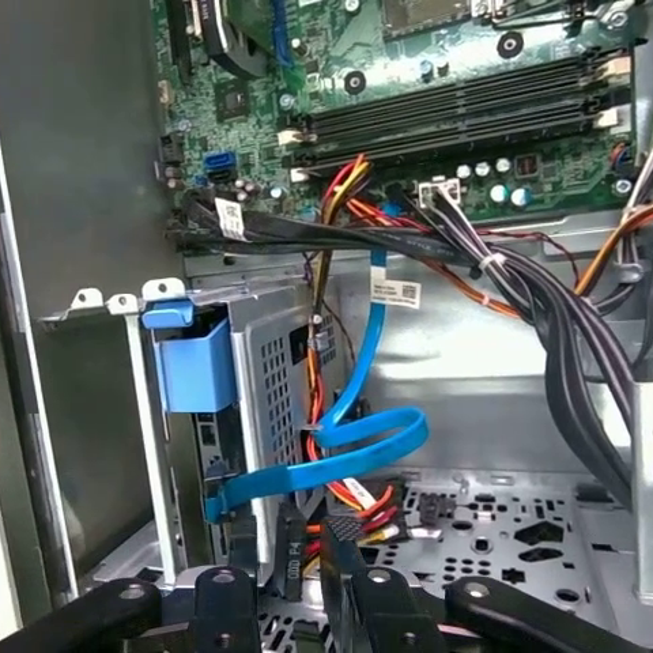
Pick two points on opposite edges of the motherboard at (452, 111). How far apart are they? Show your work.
Actual span ≈ 24.4 cm
Edges: (165, 111), (631, 111)
Span in pixels = 631 − 165 = 466 px
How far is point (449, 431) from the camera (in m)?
0.312
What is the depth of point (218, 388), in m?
0.190
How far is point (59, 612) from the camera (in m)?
0.099
